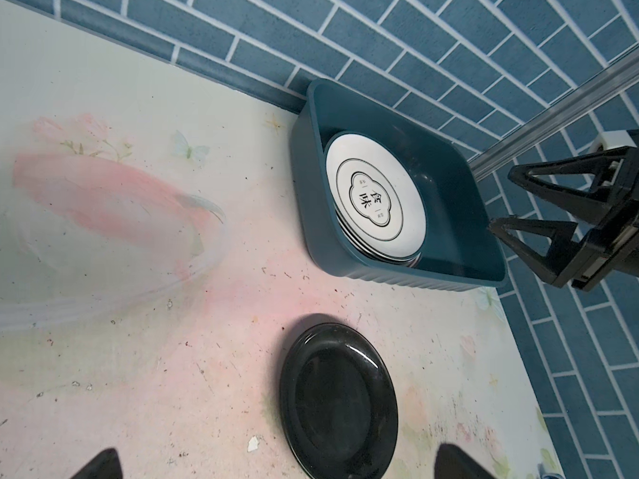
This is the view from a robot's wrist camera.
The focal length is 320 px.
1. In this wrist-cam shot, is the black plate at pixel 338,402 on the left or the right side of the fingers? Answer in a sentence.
With respect to the fingers, the black plate at pixel 338,402 is located on the right.
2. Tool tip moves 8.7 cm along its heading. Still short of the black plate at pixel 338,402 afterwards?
Yes
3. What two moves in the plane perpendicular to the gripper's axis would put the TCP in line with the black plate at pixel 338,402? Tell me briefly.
You'd move 6.7 cm right and 17.1 cm down.
